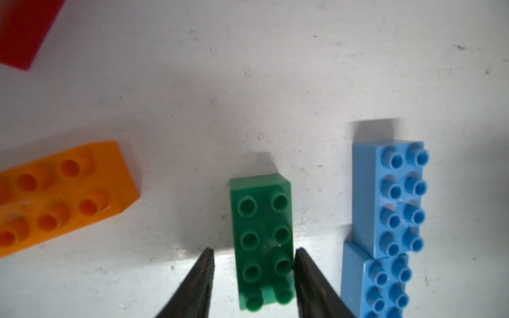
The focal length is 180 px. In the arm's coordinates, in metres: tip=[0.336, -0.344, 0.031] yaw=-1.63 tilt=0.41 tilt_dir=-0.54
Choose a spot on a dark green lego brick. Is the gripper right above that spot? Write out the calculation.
Dark green lego brick: pixel (262, 242)
Where the gripper would land: (253, 256)
Error right in the picture ≈ 0.005 m
Error up in the picture ≈ 0.008 m
Picture right, in the arm's axes = (cos(yaw), sin(yaw)) = (cos(-1.63), sin(-1.63)) = (-0.059, -0.998)
Picture up, in the arm's axes = (-sin(yaw), cos(yaw)) = (0.998, -0.059)
Move = error right × picture right + error up × picture up = 0.005 × (-0.059, -0.998) + 0.008 × (0.998, -0.059) = (0.008, -0.005) m
New position = tip + move = (0.336, -0.344) + (0.008, -0.005) = (0.344, -0.349) m
Length of the move = √(0.008² + (-0.005)²) = 0.009 m
Lined up (within 0.02 m)? 0.009 < 0.02, so yes
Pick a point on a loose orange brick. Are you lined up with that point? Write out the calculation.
Loose orange brick: pixel (60, 193)
Where the gripper would land: (253, 256)
Error right in the picture ≈ -0.081 m
Error up in the picture ≈ 0.037 m
Picture right, in the arm's axes = (cos(yaw), sin(yaw)) = (cos(-1.63), sin(-1.63)) = (-0.059, -0.998)
Picture up, in the arm's axes = (-sin(yaw), cos(yaw)) = (0.998, -0.059)
Move = error right × picture right + error up × picture up = -0.081 × (-0.059, -0.998) + 0.037 × (0.998, -0.059) = (0.042, 0.079) m
New position = tip + move = (0.336, -0.344) + (0.042, 0.079) = (0.378, -0.265) m
Length of the move = √(0.042² + 0.079²) = 0.089 m
Lined up (within 0.02 m)? 0.089 ≥ 0.02, so no
